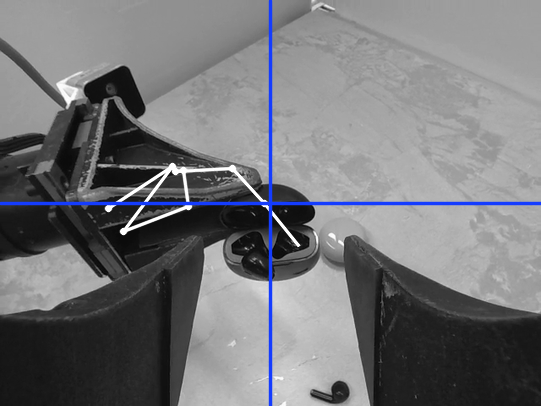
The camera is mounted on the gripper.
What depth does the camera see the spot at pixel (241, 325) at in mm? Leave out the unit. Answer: 327
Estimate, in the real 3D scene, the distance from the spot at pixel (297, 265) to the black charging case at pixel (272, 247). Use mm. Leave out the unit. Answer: 15
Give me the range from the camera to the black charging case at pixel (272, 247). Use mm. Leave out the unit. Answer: 165
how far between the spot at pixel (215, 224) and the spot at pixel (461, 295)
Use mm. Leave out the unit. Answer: 121
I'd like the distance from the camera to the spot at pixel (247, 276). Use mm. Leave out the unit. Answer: 169
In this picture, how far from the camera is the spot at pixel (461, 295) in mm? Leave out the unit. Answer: 83
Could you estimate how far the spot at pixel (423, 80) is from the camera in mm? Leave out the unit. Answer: 487
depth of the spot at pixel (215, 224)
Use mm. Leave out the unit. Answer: 174
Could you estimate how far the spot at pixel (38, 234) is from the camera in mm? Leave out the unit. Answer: 174
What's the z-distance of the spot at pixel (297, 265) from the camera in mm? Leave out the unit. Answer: 162
